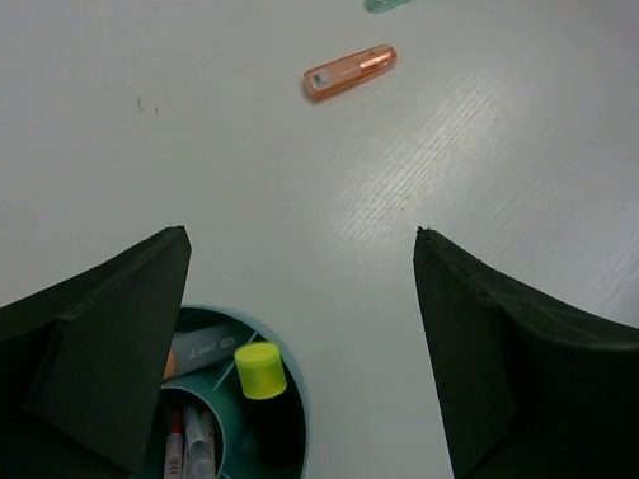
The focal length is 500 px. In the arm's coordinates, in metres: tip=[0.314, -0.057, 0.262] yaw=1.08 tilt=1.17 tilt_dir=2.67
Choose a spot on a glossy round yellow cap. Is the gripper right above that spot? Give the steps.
Glossy round yellow cap: pixel (258, 362)
Where the gripper would land: (328, 298)
Gap right in the image ≈ -0.037 m
Gap up in the image ≈ -0.043 m
Image right, in the arm's axes = (cos(yaw), sin(yaw)) = (cos(1.08), sin(1.08)) = (0.471, 0.882)
Image up, in the arm's axes = (-sin(yaw), cos(yaw)) = (-0.882, 0.471)
Move = gap right × image right + gap up × image up = -0.037 × (0.471, 0.882) + (-0.043) × (-0.882, 0.471) = (0.020, -0.053) m
Target = tip + move = (0.314, -0.057) + (0.020, -0.053) = (0.334, -0.110) m
Distance to move = √(0.020² + (-0.053)²) = 0.057 m
Lined up (within 0.02 m)? 0.057 ≥ 0.02, so no
